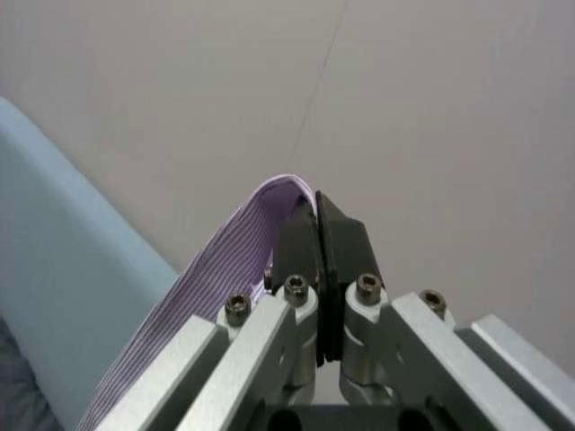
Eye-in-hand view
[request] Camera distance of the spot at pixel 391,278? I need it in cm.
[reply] 52.3
